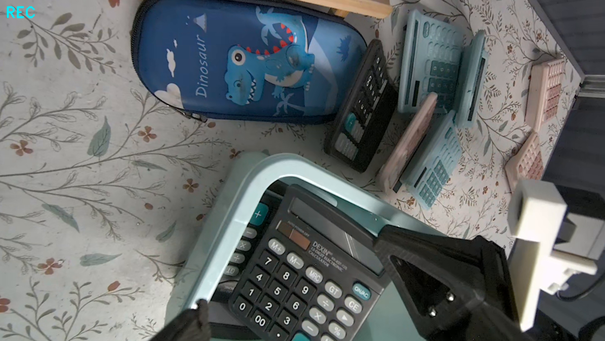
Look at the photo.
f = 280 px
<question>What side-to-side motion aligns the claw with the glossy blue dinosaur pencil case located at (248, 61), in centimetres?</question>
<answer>Left: 8.0cm</answer>
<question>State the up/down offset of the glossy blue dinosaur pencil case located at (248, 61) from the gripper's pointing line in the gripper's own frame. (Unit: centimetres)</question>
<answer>Up: 4.9cm</answer>
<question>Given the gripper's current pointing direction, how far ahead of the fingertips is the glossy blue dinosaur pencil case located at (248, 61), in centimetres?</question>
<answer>About 21.1cm</answer>
